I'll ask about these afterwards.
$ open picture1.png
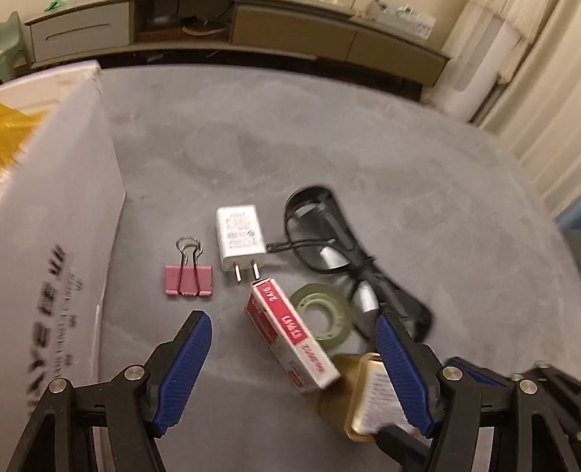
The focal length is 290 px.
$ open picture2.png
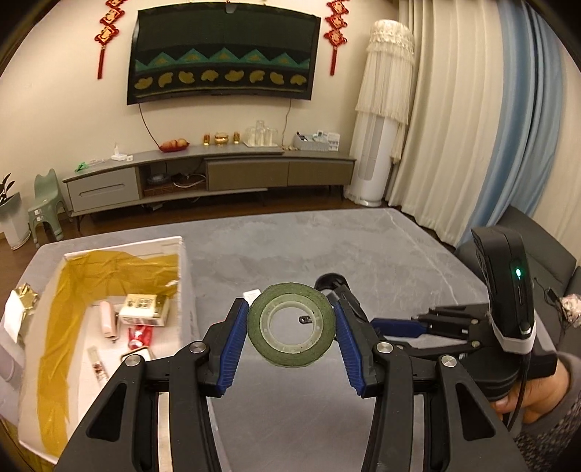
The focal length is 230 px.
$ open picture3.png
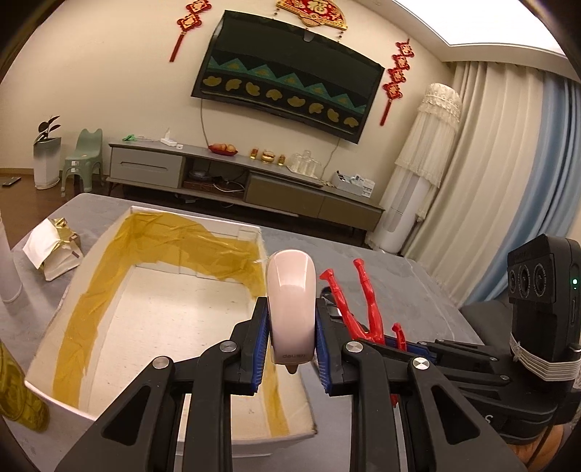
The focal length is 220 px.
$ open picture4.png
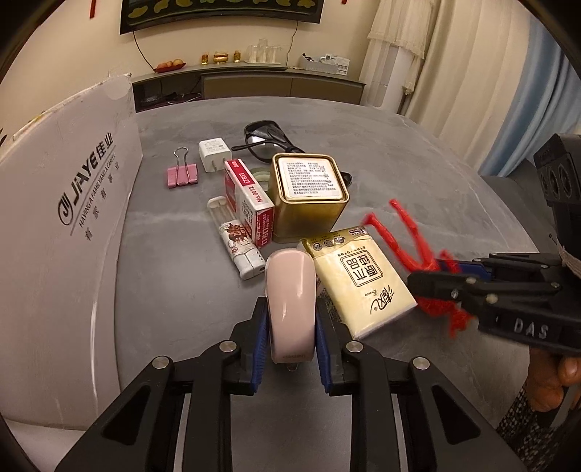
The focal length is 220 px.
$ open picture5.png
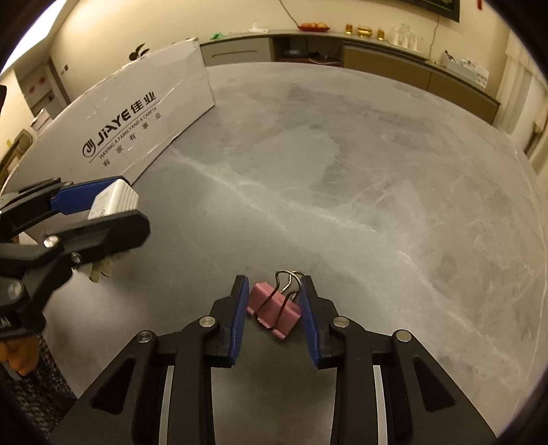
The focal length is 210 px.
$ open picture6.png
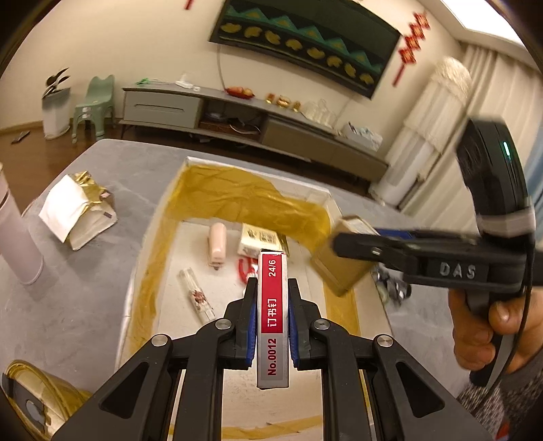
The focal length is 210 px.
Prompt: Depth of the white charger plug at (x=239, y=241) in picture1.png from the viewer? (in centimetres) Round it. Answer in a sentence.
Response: In camera coordinates, the white charger plug at (x=239, y=241) in picture1.png has a depth of 19cm.

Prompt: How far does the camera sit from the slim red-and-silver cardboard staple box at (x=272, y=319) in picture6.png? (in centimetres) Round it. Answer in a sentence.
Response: The slim red-and-silver cardboard staple box at (x=272, y=319) in picture6.png sits 9cm from the camera.

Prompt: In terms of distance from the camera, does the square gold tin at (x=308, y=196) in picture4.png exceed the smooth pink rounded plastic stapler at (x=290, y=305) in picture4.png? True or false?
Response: True.

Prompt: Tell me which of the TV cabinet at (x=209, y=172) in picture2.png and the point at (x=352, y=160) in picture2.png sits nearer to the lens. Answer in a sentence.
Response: The nearer to the camera, of the TV cabinet at (x=209, y=172) in picture2.png and the point at (x=352, y=160) in picture2.png, is the TV cabinet at (x=209, y=172) in picture2.png.

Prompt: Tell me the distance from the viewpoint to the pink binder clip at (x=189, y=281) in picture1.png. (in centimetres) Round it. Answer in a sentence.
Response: The pink binder clip at (x=189, y=281) in picture1.png is at a depth of 18cm.

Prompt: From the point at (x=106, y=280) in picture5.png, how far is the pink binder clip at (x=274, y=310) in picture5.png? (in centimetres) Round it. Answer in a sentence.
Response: In the real scene, the point at (x=106, y=280) in picture5.png and the pink binder clip at (x=274, y=310) in picture5.png are separated by 16cm, point to point.

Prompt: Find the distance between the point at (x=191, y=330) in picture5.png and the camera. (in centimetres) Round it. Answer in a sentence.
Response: From where the picture was taken, the point at (x=191, y=330) in picture5.png is about 7cm away.

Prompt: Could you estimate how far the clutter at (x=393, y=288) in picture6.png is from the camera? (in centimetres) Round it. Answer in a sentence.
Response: The image puts the clutter at (x=393, y=288) in picture6.png at a depth of 37cm.

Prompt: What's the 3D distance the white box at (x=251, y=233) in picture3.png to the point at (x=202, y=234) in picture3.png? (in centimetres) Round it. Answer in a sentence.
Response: distance from the white box at (x=251, y=233) in picture3.png to the point at (x=202, y=234) in picture3.png is roughly 8cm

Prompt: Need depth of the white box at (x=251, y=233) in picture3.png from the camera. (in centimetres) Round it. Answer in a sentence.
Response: The camera is separated from the white box at (x=251, y=233) in picture3.png by 36cm.

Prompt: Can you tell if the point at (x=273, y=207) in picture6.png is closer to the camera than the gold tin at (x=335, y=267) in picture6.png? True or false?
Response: False.

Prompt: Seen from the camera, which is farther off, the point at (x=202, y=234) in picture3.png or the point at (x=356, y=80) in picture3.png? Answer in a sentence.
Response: Comparing how far the point at (x=202, y=234) in picture3.png and the point at (x=356, y=80) in picture3.png are from the camera, the farther is the point at (x=356, y=80) in picture3.png.

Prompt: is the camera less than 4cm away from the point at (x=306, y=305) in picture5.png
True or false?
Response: False.

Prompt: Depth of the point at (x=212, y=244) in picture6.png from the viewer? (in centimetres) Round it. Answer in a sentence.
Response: The point at (x=212, y=244) in picture6.png lies at roughly 28cm from the camera.

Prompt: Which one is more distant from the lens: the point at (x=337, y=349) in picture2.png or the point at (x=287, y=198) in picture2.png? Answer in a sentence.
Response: Comparing the point at (x=287, y=198) in picture2.png and the point at (x=337, y=349) in picture2.png, the more distant object is the point at (x=287, y=198) in picture2.png.

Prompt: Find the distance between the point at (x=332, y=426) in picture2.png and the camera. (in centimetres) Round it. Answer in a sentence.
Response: The estimated depth of the point at (x=332, y=426) in picture2.png from the camera is 20cm.

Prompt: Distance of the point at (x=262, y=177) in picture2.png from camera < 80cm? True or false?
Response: False.

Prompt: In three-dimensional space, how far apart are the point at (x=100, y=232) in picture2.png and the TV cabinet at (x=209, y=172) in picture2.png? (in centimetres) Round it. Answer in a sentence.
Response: The real-world distance between the point at (x=100, y=232) in picture2.png and the TV cabinet at (x=209, y=172) in picture2.png is approximately 94cm.

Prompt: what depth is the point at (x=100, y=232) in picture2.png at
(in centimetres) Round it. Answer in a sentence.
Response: From the lens, the point at (x=100, y=232) in picture2.png is about 121cm away.

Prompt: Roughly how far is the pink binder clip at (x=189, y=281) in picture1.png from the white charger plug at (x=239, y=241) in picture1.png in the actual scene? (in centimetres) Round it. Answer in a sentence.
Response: Going straight from the pink binder clip at (x=189, y=281) in picture1.png to the white charger plug at (x=239, y=241) in picture1.png covers 4cm.

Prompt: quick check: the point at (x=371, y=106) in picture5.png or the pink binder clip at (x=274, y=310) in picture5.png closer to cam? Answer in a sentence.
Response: The point at (x=371, y=106) in picture5.png and the pink binder clip at (x=274, y=310) in picture5.png differ in depth, and the closer of them is the pink binder clip at (x=274, y=310) in picture5.png.

